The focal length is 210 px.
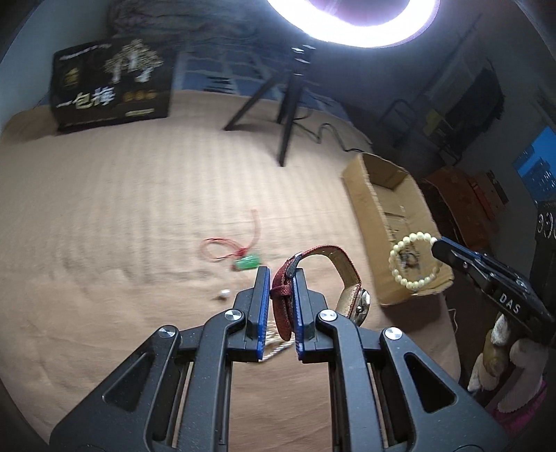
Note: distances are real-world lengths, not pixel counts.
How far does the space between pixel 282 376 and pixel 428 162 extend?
7.952ft

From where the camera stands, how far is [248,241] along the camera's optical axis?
253 mm

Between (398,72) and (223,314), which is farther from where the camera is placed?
(398,72)

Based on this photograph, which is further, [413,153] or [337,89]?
[413,153]

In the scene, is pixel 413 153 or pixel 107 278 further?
pixel 413 153

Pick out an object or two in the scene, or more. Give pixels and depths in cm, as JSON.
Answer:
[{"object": "green pendant", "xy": [247, 263], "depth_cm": 23.8}, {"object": "bed", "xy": [122, 209], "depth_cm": 20.7}, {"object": "watch", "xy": [348, 278], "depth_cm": 13.0}]

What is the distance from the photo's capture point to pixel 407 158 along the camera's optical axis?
1576 mm

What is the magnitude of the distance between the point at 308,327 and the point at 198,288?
15.9cm

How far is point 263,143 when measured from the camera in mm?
367

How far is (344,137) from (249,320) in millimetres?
528

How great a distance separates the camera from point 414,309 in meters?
0.294

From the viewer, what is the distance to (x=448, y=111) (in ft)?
4.640

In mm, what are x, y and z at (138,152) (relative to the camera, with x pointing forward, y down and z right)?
(256, -99, -207)

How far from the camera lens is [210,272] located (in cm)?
21.6

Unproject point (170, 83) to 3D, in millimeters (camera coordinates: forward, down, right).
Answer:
(269, -225, -179)

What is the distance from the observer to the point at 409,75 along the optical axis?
137.2cm

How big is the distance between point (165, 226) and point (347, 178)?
30.6 centimetres

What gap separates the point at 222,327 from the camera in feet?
0.233
